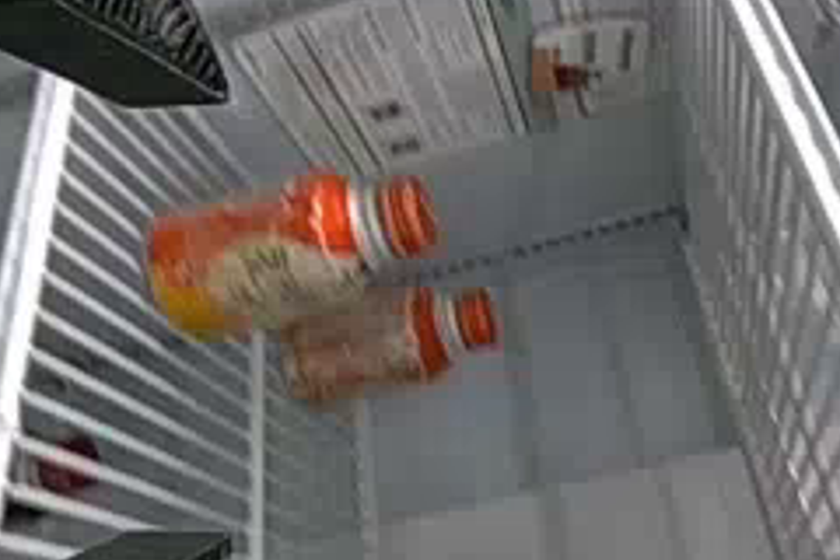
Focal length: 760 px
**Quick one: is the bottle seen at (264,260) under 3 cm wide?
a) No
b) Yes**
a

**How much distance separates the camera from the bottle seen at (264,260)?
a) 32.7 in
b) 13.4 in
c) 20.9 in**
b

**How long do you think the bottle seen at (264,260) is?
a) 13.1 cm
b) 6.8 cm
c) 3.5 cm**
a

